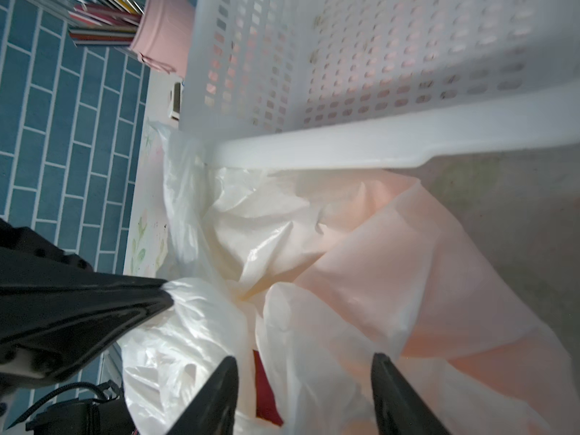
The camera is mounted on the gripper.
Which sits in front relative to the camera, the spot at <185, 248> or the spot at <344, 134>? Answer in JSON.
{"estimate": "spot at <344, 134>"}
Find which of the spot at <561, 38> and the spot at <11, 377> lies farther from the camera. Answer in JSON.
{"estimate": "spot at <561, 38>"}
Is the spot at <197, 121> at less than 0.1 m from the camera? Answer in JSON.
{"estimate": false}
Do you think the spot at <223, 362> or the spot at <295, 212> is closer to the camera? Answer in JSON.
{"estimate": "spot at <223, 362>"}
